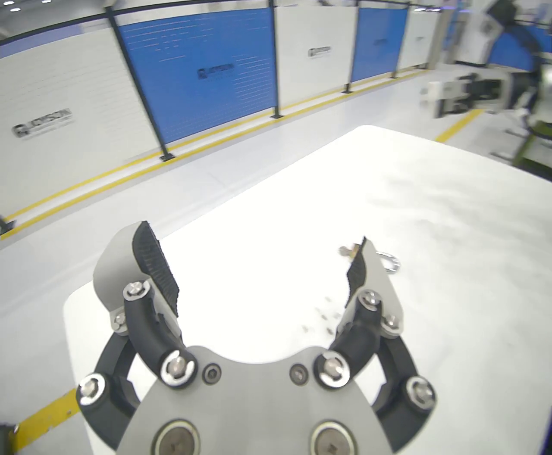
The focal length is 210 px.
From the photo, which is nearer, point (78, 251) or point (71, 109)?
point (78, 251)

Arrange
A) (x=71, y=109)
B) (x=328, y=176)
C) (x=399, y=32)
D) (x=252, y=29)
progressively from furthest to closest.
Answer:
(x=399, y=32) > (x=252, y=29) > (x=71, y=109) > (x=328, y=176)

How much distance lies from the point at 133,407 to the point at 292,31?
118.54 inches

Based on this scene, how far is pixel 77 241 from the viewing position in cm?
135.3

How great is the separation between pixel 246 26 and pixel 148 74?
1.034 meters

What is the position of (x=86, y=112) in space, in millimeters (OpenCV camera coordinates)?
(-1326, -891, 1470)

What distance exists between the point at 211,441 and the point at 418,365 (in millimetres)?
299

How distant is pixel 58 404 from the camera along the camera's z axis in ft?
2.493

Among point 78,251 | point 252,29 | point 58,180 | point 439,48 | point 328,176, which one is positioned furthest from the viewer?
point 439,48

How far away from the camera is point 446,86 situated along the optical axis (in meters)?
0.280

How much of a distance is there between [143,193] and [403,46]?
15.132 ft

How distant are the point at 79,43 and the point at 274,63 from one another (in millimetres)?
1770

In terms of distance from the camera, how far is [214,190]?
63.56 inches

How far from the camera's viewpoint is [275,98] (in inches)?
96.00

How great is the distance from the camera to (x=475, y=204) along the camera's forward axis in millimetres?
411

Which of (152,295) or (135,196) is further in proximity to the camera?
(135,196)

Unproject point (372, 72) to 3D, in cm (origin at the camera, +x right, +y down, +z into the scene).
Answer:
(180.9, -254.9, 317.2)

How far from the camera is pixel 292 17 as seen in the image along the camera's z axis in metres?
2.009

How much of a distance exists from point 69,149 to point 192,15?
1460mm

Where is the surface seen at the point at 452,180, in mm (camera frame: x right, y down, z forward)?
(462, -120, 473)

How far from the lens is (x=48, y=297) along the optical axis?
3.564ft

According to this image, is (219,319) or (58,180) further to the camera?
(58,180)

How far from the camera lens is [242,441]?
0.045m
